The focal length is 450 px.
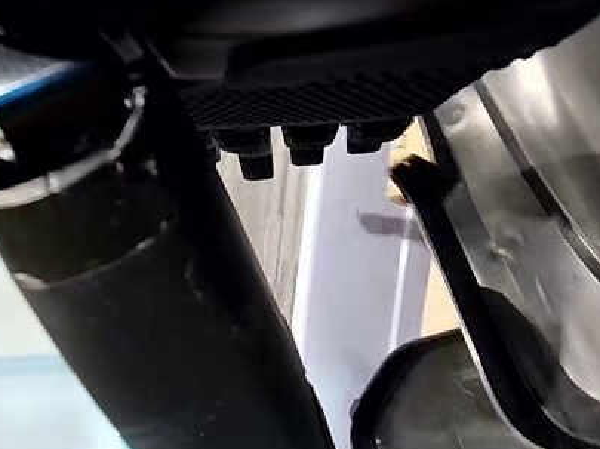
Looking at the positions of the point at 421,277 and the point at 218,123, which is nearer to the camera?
the point at 218,123

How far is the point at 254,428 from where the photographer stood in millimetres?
67

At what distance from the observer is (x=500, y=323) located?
0.688ft

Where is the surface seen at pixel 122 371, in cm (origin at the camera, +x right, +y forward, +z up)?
(-2.5, 5.8, -2.0)

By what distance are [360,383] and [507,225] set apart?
17.2cm

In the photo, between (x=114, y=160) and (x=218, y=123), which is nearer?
(x=114, y=160)

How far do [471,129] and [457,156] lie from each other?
0.013 m

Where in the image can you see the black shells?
(560, 402)

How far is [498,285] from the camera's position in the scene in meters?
0.212

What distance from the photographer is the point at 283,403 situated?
0.069 m

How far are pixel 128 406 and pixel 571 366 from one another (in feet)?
0.615

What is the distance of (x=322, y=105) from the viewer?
0.247 feet

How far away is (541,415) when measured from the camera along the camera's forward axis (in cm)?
19.2

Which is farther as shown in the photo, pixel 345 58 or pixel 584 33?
pixel 584 33

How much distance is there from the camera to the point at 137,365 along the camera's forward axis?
0.058 metres

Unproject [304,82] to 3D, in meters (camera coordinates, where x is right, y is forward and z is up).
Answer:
(0.000, 0.066, 0.020)

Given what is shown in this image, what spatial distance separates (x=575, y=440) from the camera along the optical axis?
0.186 metres
